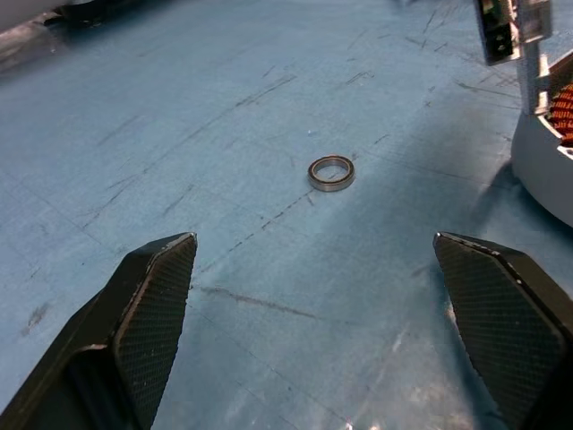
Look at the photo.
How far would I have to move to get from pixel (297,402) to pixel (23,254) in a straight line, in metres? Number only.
0.140
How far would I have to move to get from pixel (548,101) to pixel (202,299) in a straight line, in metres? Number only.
0.129
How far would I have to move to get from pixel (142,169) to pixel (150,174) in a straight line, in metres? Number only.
0.008
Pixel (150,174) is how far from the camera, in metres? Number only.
0.181
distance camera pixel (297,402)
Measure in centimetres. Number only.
9.4
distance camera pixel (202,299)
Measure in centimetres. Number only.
12.1
